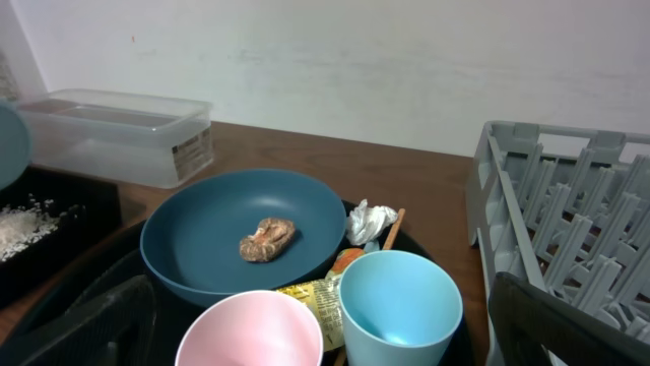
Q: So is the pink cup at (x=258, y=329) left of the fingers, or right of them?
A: Pretty sure it's left.
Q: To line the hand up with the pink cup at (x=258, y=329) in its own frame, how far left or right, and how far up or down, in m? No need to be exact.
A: In the gripper's frame, pointing the fingers straight at the pink cup at (x=258, y=329) calls for a shift of 0.04 m to the left and 0.10 m down.
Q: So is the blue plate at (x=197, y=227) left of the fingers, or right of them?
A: Pretty sure it's left.
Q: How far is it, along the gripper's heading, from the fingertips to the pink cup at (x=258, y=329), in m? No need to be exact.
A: 0.08 m.
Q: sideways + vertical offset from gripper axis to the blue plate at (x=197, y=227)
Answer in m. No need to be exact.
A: It's 0.15 m to the left and 0.13 m down.
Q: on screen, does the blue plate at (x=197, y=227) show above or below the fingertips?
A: In the image, the blue plate at (x=197, y=227) is above the fingertips.
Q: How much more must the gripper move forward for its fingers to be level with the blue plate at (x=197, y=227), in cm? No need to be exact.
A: Close to 25 cm.
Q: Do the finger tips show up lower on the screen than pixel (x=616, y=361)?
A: No.
